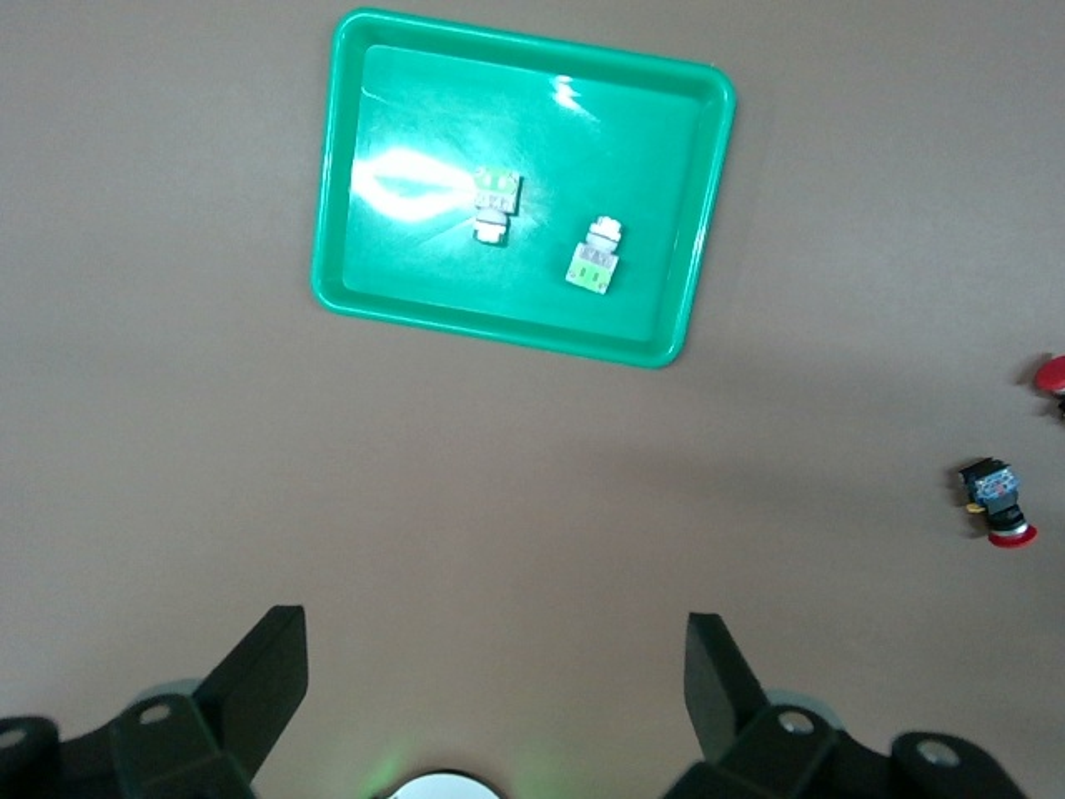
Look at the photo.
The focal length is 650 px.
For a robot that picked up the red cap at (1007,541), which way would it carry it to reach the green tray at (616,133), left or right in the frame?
left
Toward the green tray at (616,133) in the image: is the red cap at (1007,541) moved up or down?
up
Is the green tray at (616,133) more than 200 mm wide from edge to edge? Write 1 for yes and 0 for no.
1
